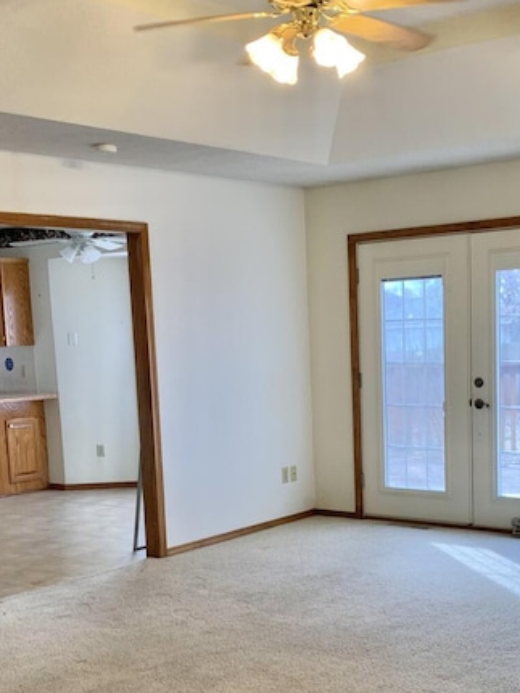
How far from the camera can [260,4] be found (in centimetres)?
471

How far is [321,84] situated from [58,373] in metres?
4.63

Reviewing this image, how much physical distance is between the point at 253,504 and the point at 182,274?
66.4 inches

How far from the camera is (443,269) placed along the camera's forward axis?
6.37 m

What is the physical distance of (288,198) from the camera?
6.99m

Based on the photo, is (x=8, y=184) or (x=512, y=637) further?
(x=8, y=184)

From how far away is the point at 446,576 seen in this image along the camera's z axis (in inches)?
201

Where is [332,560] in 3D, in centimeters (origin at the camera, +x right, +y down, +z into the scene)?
(44, 130, 563)

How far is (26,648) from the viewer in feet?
14.0

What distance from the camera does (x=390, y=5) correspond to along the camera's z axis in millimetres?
3535

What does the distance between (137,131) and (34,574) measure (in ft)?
8.84

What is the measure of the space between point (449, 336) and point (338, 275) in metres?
1.04

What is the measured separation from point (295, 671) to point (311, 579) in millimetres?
1442

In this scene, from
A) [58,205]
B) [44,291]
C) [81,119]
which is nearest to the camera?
[81,119]

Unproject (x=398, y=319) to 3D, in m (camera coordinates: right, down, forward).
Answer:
(0.97, -0.18, 6.64)

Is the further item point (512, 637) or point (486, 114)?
point (486, 114)

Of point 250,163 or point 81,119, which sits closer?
point 81,119

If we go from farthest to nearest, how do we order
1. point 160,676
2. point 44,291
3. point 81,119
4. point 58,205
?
1. point 44,291
2. point 58,205
3. point 81,119
4. point 160,676

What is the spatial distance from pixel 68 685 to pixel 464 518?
133 inches

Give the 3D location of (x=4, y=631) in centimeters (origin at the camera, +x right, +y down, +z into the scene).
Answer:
(-126, 140, 456)

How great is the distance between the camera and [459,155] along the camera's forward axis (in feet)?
19.2

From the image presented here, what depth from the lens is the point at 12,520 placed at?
25.0 feet

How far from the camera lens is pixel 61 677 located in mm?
3860
